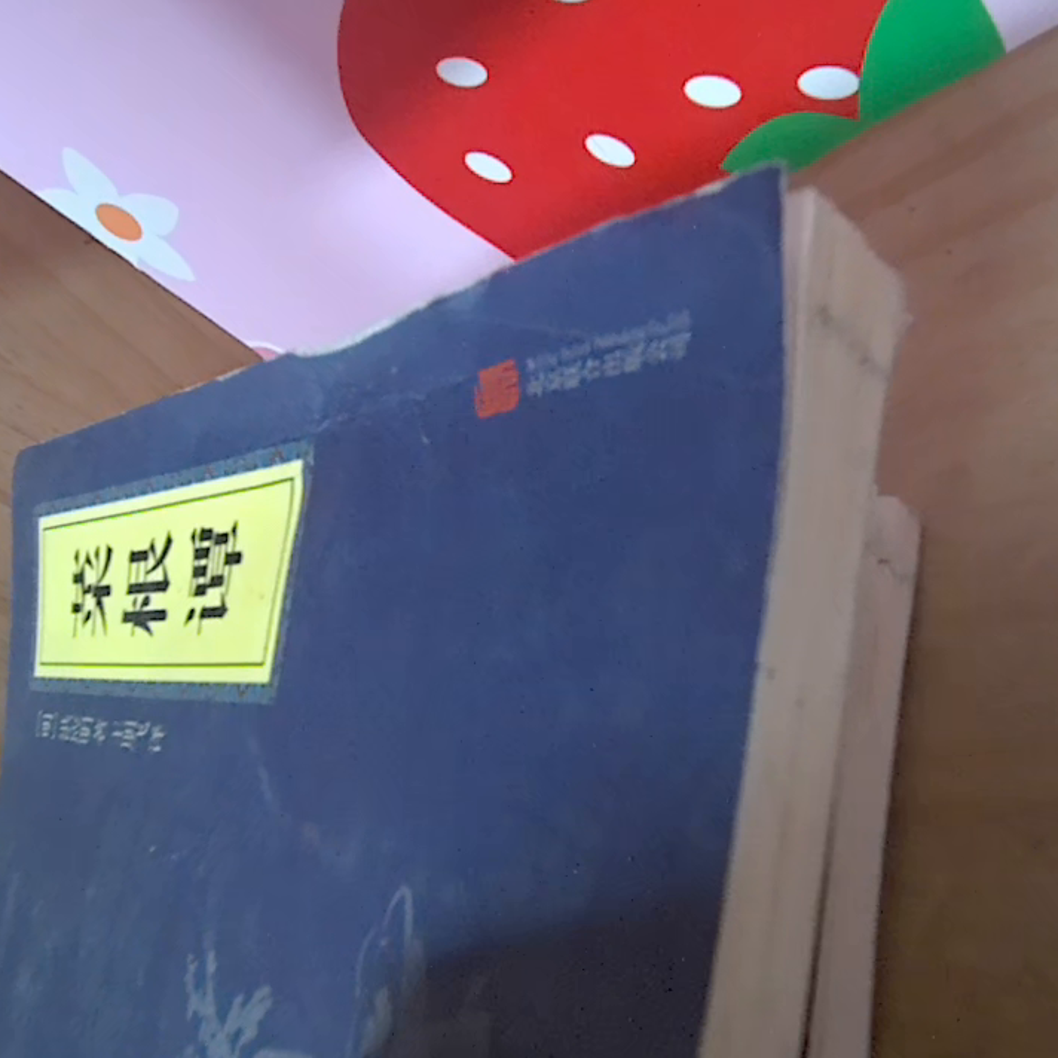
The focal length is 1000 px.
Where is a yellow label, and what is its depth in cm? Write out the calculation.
Location: (156, 572)
Endpoints: (167, 683), (171, 487)
Span in pixels = √((171 − 167)² + (683 − 487)²) = 196 px
True span ≈ 3.0 cm
Distance from the camera = focal length × true span ÷ span in pixels = 1000 × 3.0 ÷ 196 = 15.3 cm
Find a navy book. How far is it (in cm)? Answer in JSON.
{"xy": [434, 598], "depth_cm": 11.0}
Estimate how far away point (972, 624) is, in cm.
12.2
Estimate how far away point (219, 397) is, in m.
0.158
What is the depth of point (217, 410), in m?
0.157
